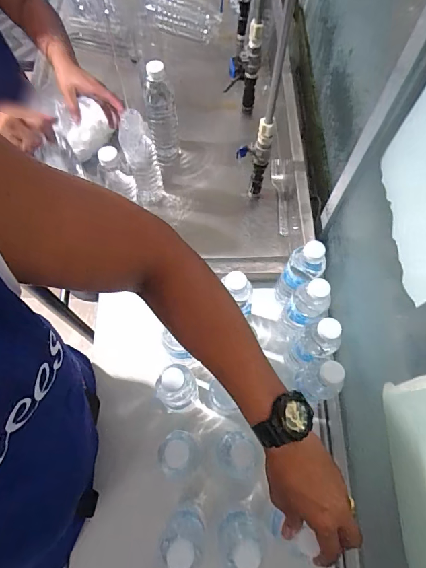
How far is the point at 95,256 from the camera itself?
1.133 feet

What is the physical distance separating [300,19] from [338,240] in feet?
2.084

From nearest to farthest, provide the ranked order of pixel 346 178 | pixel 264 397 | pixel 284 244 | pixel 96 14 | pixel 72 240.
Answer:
pixel 72 240 → pixel 264 397 → pixel 346 178 → pixel 284 244 → pixel 96 14

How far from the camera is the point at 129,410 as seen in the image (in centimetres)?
66.8

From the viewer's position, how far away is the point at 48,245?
32.6cm

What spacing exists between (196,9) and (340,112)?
0.503 metres

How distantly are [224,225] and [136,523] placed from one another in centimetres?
56.0

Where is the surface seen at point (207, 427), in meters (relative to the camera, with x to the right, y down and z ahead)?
(-0.010, 0.254, 0.671)

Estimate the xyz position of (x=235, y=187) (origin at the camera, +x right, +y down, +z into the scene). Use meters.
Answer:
(0.047, -0.206, 0.807)

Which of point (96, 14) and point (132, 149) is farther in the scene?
point (96, 14)

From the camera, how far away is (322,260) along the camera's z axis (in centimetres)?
59.0

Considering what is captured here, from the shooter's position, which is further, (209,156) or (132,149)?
(209,156)

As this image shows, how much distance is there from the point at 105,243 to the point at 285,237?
1.650 feet

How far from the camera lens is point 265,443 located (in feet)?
1.360

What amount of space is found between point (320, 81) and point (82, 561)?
1.037 metres

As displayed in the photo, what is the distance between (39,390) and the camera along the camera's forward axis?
1.056 ft

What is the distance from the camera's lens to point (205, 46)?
100.8cm

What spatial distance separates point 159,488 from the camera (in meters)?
0.638

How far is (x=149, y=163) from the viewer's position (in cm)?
68.9

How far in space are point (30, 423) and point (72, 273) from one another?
0.459 feet

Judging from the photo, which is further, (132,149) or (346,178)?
(132,149)

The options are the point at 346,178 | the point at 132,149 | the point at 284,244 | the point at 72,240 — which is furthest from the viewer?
the point at 284,244

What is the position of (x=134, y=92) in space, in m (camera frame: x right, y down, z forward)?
(-0.199, -0.489, 0.962)
